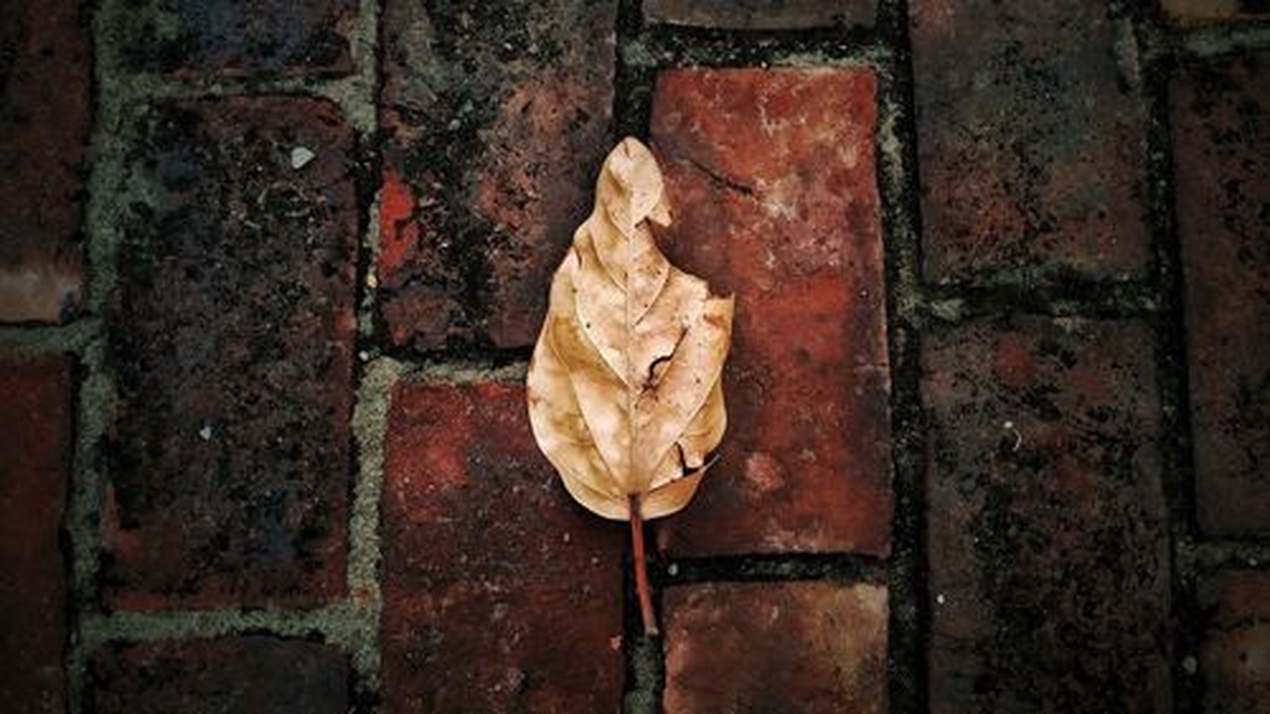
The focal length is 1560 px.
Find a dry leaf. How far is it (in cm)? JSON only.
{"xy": [631, 359], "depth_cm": 58.2}
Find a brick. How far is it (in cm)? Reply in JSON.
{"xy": [234, 357], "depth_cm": 63.0}
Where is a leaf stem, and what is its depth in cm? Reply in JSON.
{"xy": [641, 570], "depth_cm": 60.5}
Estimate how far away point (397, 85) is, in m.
0.643
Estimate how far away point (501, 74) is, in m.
0.643
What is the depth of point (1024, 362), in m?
0.624
